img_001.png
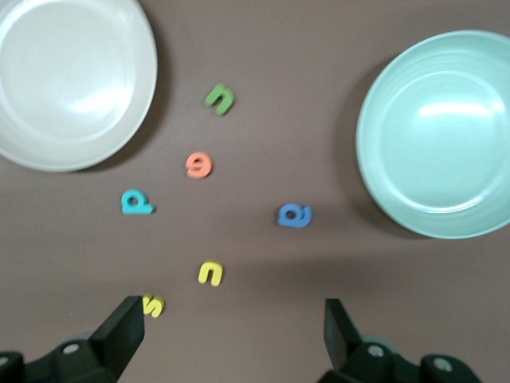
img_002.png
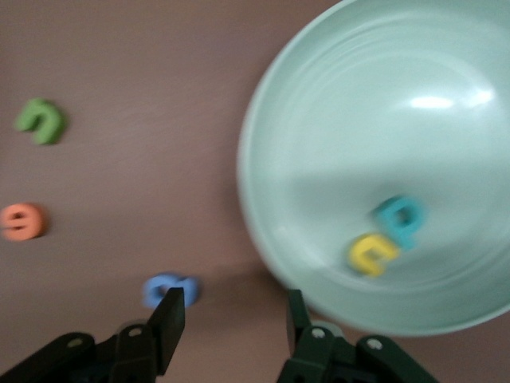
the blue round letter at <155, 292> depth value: 21.1cm
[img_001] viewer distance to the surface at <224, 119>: 32.2cm
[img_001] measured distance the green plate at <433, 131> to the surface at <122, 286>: 37.3cm
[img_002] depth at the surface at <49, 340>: 22.8cm
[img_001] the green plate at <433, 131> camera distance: 31.7cm
